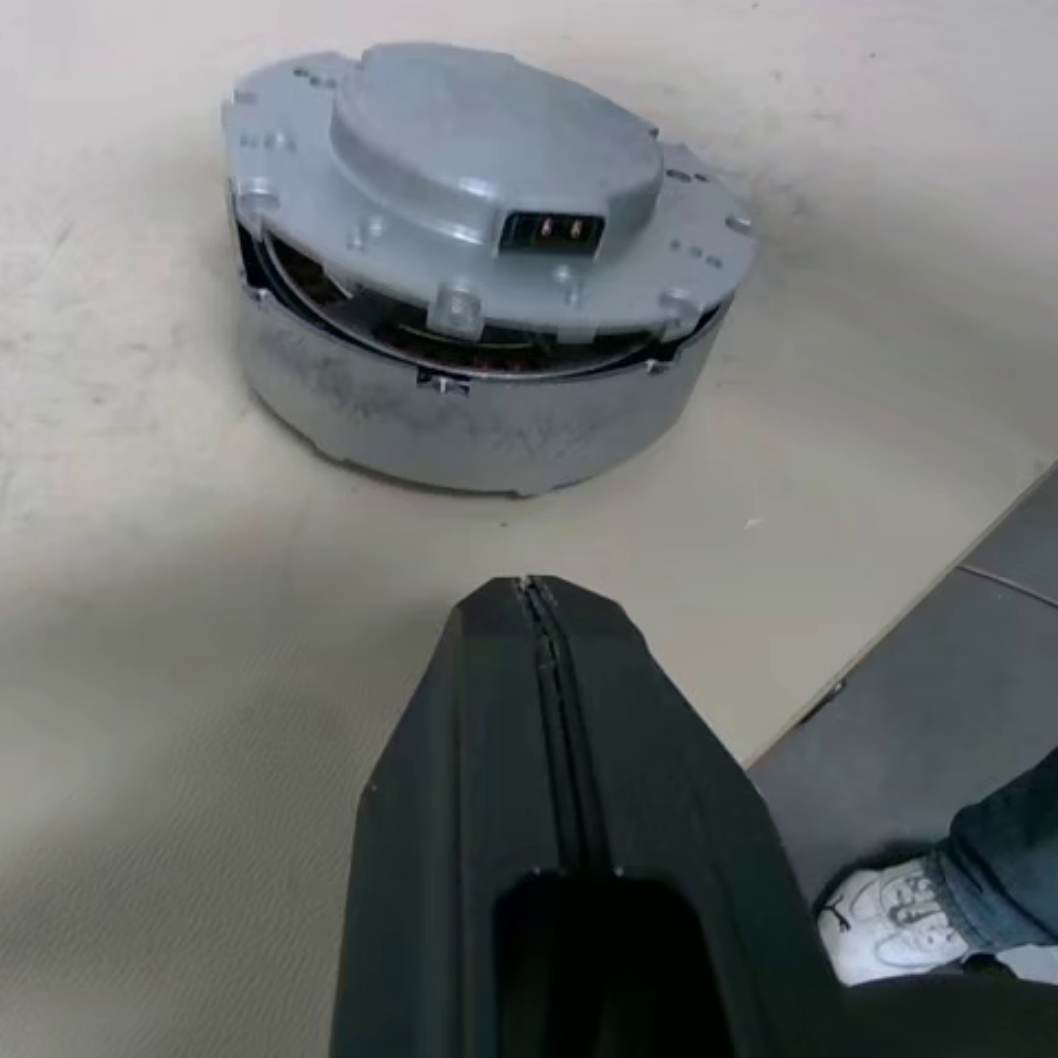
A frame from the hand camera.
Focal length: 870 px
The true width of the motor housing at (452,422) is 8 centimetres.
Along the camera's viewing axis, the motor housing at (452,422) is 14 centimetres out.
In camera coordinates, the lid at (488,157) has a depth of 13 centimetres.
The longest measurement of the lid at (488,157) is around 9 centimetres.
